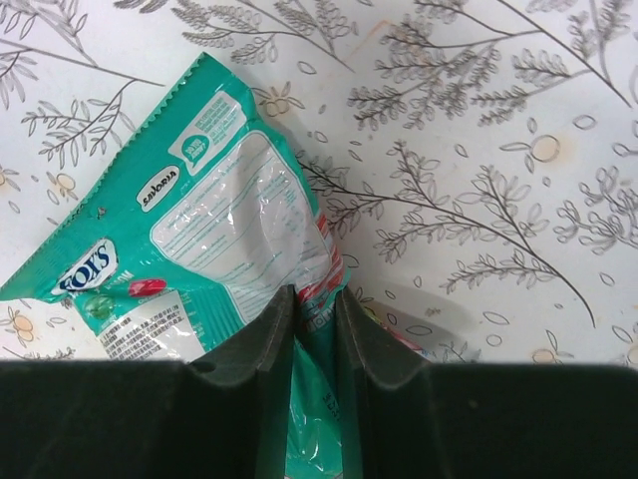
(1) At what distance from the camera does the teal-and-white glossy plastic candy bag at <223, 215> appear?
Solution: 134mm.
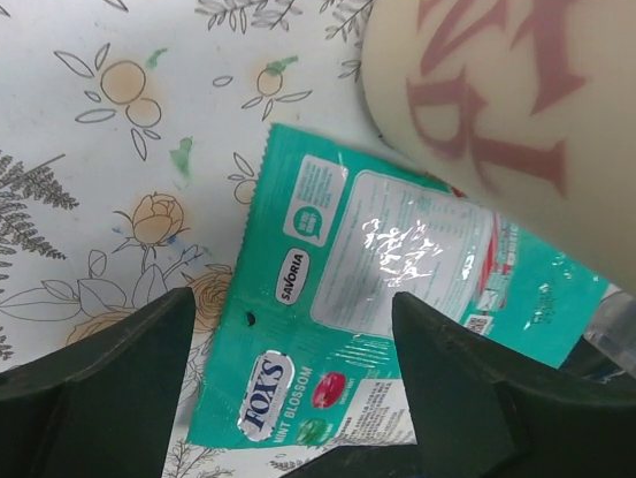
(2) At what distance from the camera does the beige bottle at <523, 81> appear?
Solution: 80mm.
